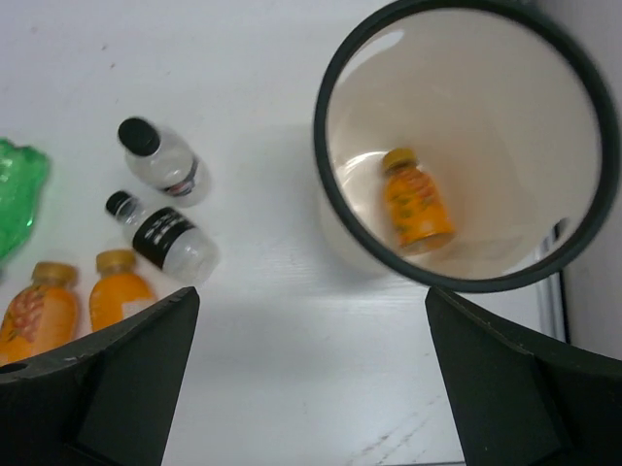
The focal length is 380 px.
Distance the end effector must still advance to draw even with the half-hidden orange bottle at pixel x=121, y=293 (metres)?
0.14 m
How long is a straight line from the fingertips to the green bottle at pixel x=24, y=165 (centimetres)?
43 cm
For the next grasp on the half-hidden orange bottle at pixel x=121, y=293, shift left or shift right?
left
